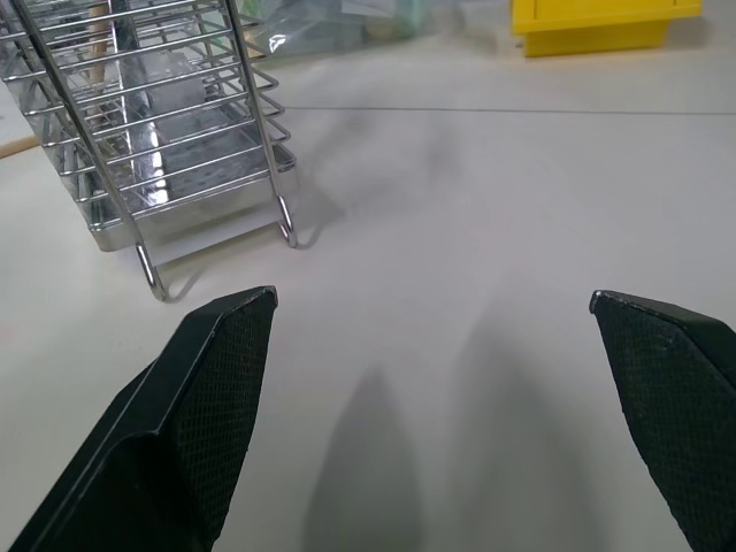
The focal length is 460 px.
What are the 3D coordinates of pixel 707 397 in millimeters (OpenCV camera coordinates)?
(50, 18, 65)

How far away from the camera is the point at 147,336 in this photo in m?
0.161

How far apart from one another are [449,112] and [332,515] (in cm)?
24.9

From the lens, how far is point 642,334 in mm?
83

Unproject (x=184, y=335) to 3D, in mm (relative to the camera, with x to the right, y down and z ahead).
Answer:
(-29, 9, 72)

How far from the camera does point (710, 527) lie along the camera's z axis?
0.212ft

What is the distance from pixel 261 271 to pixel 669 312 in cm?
14.1

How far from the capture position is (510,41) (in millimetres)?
390

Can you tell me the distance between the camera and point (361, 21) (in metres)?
0.413

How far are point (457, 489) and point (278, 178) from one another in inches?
5.38

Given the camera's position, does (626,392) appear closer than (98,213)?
Yes

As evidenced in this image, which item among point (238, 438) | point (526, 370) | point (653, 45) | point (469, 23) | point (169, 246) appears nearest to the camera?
point (238, 438)

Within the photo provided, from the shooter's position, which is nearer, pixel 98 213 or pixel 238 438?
pixel 238 438

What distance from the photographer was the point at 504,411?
117 millimetres

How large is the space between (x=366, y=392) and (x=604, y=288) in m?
0.083

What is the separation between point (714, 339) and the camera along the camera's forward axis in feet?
0.226

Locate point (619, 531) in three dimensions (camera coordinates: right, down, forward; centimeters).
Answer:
(5.2, 5.2, 9.1)

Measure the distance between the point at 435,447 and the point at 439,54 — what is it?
367mm

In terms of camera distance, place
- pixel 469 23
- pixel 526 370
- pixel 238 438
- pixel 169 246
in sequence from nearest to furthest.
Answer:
pixel 238 438 < pixel 526 370 < pixel 169 246 < pixel 469 23

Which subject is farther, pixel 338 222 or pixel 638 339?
pixel 338 222

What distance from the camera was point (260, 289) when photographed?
97mm

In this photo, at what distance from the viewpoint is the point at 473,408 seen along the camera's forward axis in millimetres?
119
